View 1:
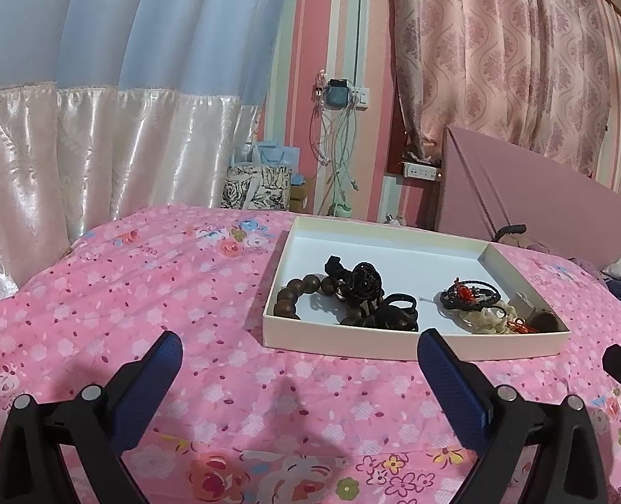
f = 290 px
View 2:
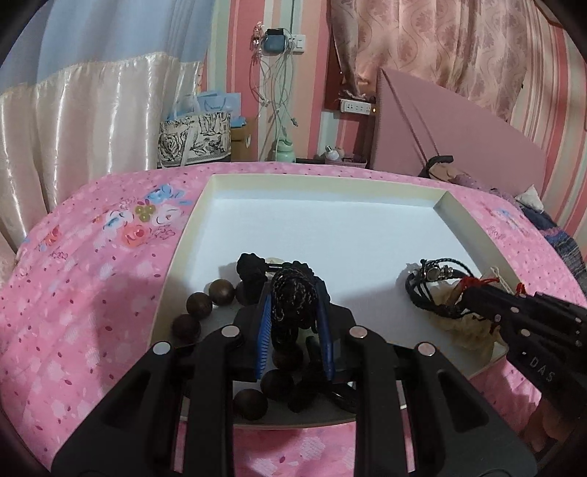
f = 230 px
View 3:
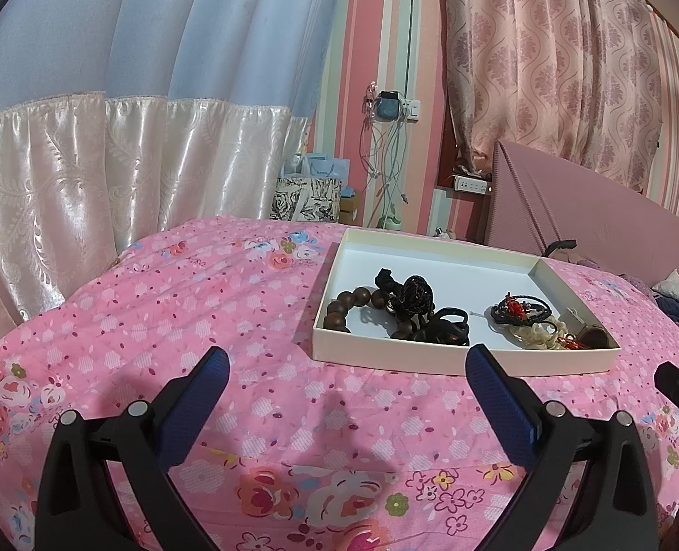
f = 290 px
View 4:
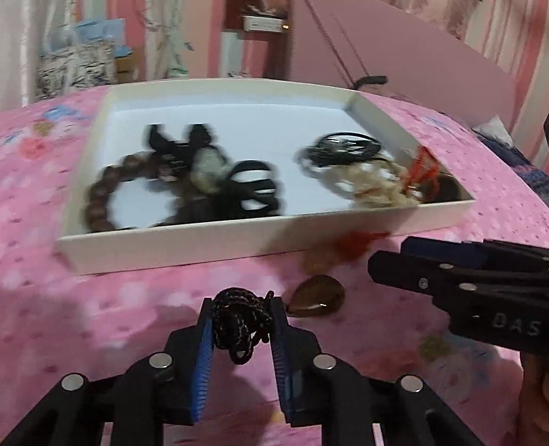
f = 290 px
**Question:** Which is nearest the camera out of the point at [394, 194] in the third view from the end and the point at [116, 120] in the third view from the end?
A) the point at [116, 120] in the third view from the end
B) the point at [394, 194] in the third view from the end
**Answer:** B)

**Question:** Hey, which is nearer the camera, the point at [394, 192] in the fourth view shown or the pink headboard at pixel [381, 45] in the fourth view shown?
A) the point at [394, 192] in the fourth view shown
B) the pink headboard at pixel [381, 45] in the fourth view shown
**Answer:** A)

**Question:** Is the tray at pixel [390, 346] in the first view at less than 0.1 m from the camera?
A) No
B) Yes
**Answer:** A)

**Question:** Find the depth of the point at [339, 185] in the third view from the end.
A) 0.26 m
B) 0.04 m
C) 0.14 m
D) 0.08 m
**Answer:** A)

